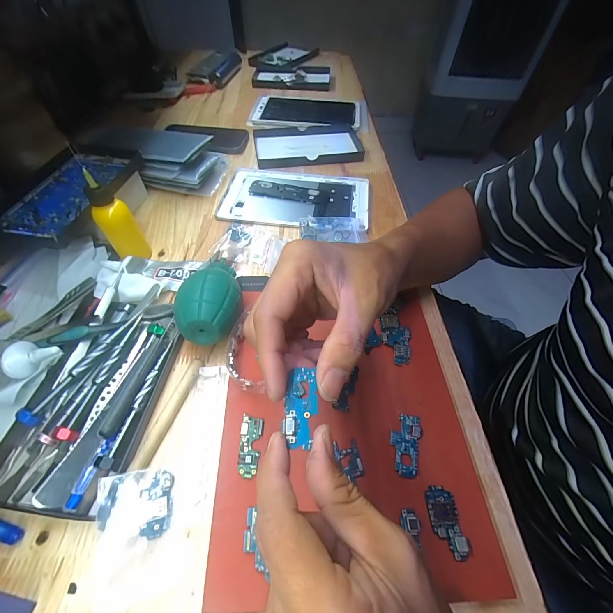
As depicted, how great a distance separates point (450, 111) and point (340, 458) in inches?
61.25

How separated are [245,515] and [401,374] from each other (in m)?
0.167

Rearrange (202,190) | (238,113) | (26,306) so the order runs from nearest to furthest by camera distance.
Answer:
(26,306)
(202,190)
(238,113)

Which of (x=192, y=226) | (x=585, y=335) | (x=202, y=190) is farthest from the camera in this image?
(x=202, y=190)

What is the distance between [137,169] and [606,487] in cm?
57.7

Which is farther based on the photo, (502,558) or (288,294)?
(502,558)

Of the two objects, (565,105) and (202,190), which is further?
(565,105)

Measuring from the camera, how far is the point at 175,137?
432mm

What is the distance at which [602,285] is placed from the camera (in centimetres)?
21.6

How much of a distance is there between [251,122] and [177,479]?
0.559 m

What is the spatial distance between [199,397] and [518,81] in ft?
5.558

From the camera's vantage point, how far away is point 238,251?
1.216 ft

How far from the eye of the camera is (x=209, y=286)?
10.30 inches

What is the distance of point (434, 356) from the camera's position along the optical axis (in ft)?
0.945

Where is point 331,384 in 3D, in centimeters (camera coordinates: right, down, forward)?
(1.3, 4.2, 16.1)

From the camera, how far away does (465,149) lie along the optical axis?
1503 millimetres

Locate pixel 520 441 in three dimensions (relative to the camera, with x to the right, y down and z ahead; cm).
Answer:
(21.9, 13.8, 30.6)

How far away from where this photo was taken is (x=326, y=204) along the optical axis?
0.423 metres

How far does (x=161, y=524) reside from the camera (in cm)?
20.7

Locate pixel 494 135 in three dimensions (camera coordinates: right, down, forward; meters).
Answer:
(0.908, -0.823, 1.438)

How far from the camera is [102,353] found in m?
0.260

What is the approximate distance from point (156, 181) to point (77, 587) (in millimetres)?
419

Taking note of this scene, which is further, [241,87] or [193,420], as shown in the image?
[241,87]
